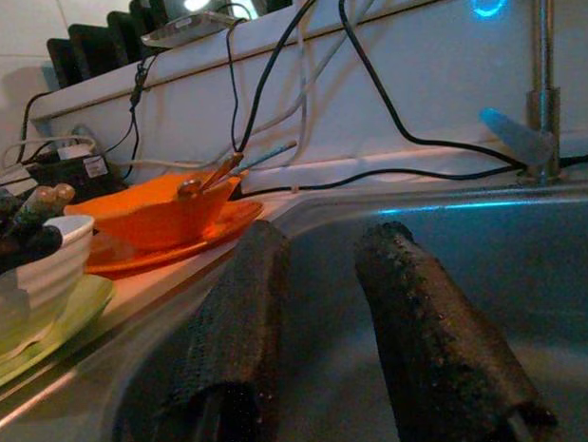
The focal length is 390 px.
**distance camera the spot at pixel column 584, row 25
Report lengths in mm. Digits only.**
363

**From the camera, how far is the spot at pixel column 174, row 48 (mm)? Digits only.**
571

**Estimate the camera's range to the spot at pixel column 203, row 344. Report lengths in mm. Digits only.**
61

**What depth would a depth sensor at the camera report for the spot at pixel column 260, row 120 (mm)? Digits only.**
552

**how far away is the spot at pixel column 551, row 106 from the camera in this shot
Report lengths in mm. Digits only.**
359

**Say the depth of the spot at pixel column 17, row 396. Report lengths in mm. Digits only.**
212

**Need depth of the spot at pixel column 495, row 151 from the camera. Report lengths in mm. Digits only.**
416

